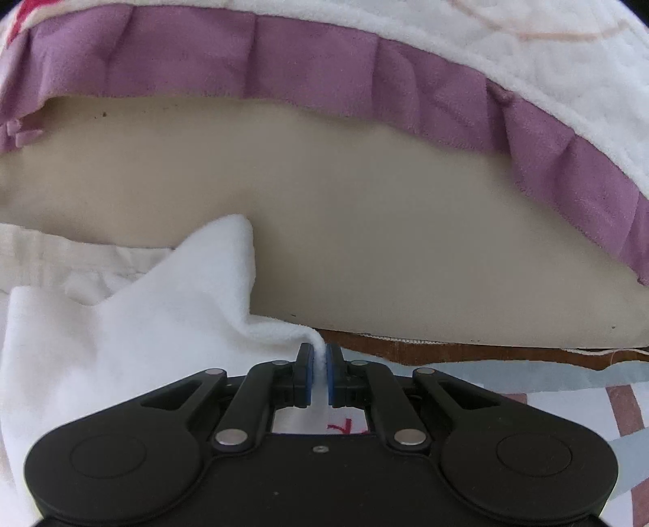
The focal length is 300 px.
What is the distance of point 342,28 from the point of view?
120 mm

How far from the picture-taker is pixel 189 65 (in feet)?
0.41

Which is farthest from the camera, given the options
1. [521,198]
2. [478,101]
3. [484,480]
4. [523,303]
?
[523,303]

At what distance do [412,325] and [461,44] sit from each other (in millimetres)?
214

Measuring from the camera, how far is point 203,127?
0.544 ft

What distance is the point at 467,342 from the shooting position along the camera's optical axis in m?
0.24

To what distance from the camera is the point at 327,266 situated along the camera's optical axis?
9.16 inches

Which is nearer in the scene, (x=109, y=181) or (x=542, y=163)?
(x=542, y=163)

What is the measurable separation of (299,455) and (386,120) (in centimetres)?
16.9

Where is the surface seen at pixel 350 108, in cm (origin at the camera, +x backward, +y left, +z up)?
(-15.1, -1.7, 9.4)

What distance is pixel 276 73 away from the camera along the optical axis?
0.460 feet

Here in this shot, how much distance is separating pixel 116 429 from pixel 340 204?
0.18 meters

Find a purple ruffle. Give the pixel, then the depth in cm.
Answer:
(325, 81), 14.2 cm

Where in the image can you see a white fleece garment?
[134, 324]

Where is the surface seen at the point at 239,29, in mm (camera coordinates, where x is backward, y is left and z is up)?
(-117, 42, 131)

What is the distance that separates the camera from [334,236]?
0.709 feet

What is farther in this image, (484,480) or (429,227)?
(429,227)

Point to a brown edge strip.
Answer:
(446, 349)

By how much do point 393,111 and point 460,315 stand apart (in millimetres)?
179

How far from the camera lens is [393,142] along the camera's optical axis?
167 mm
